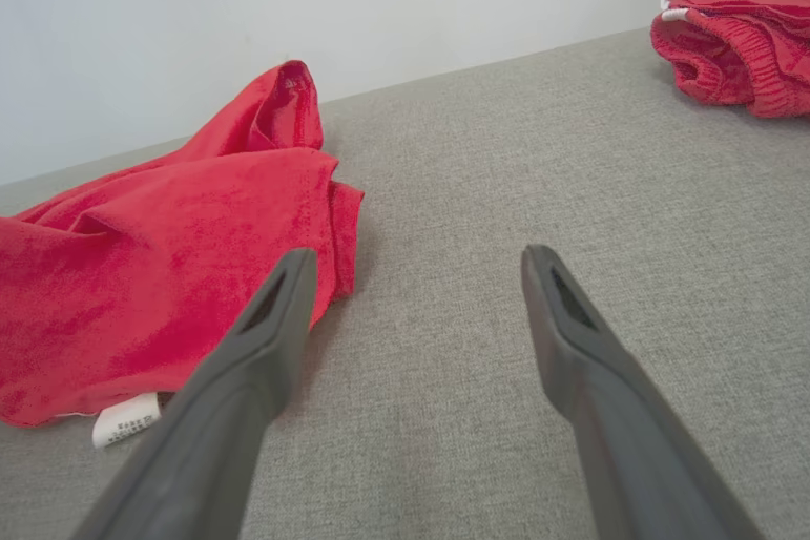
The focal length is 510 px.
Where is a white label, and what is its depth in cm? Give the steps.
Pixel: (129, 415)
Edges: (92, 433), (158, 404)
Size in the image = sqrt((158 - 92)**2 + (433 - 404)**2) = 72 px
Real size ~ 2.8 cm
Distance from the camera = focal length * real size / size in the image = 510 * 2.8 / 72 = 19.8 cm
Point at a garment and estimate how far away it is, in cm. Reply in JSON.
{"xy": [45, 312], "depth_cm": 23.0}
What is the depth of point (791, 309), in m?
0.184
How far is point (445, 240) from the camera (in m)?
0.244
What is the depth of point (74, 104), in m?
0.627
